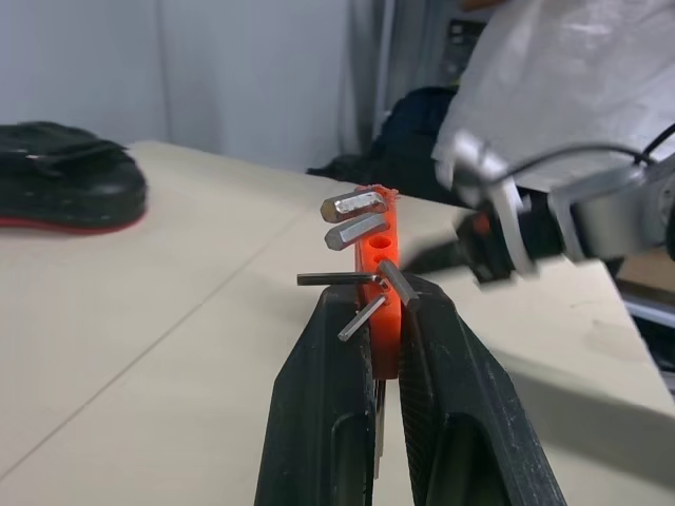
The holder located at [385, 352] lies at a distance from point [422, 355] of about 1.3 cm.
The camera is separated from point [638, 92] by 62.2 cm.
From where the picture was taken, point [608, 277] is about 50.0 cm away.
